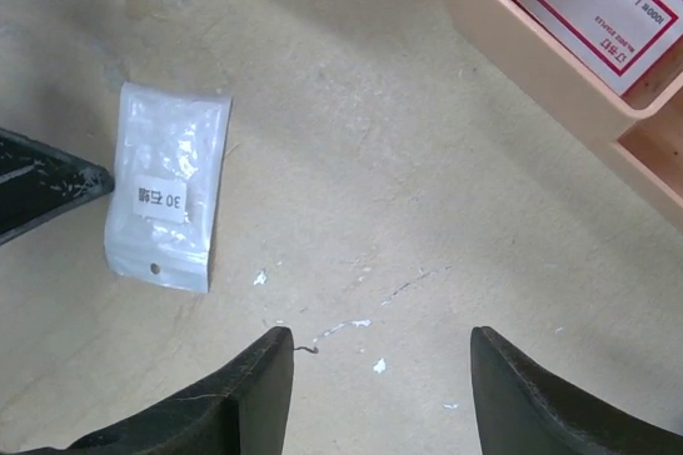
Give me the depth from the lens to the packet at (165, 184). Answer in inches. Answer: About 10.5 inches from the camera.
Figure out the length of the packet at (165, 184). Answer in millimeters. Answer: About 94 millimeters.
